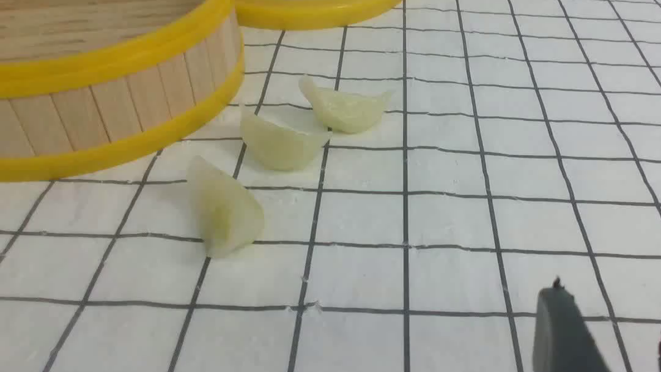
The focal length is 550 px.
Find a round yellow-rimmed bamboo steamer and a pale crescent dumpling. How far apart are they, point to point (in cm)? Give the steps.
Round yellow-rimmed bamboo steamer: pixel (122, 57), depth ≈ 28.8 cm
Pale crescent dumpling: pixel (225, 215), depth ≈ 27.0 cm
Difference across the image ≈ 10.0 cm
Depth difference = 28.8 − 27.0 = 1.8 cm
Distance = √(difference across the image² + depth difference²) = √(10.0² + 1.8²) = 10.2 cm
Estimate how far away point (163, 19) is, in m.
0.378
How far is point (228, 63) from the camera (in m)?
0.362
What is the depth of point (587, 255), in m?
0.284
